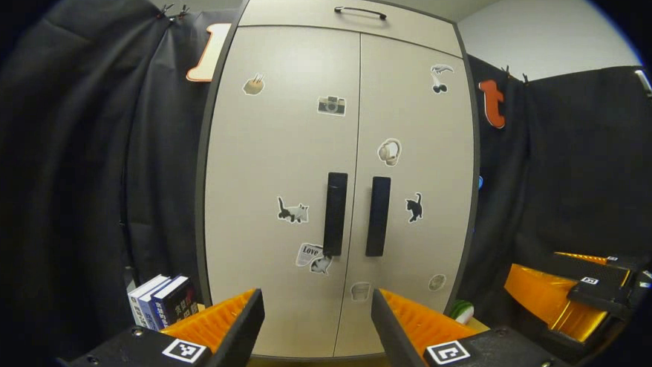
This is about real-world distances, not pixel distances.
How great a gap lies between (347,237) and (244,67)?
37.6 cm

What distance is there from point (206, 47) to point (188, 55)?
7.5 cm

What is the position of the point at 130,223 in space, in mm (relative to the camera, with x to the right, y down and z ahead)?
(-634, 145, 567)

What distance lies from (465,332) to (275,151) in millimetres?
348

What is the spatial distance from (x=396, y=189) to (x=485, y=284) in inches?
37.19

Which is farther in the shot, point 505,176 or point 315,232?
point 505,176

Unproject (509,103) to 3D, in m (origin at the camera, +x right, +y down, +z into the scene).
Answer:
(0.855, -0.428, 0.803)

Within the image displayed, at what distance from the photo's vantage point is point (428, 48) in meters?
0.40

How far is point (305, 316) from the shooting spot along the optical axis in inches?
15.15

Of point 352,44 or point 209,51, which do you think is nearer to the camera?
point 352,44

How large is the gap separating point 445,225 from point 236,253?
385 mm

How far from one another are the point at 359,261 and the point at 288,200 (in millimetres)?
170

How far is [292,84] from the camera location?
36.0 cm

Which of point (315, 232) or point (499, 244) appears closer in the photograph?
point (315, 232)

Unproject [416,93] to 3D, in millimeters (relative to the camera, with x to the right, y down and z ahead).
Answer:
(170, -191, 395)

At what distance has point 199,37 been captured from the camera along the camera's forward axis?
638 millimetres

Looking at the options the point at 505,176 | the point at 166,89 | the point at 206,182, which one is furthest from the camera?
the point at 505,176

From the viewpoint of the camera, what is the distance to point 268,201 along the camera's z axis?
36.3cm

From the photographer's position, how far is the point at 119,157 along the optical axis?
52.8 centimetres

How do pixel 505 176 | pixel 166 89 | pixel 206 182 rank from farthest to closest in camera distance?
pixel 505 176 > pixel 166 89 > pixel 206 182

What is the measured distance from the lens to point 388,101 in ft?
1.27

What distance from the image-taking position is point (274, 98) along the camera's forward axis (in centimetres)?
35.7

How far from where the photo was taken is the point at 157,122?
63.1 cm
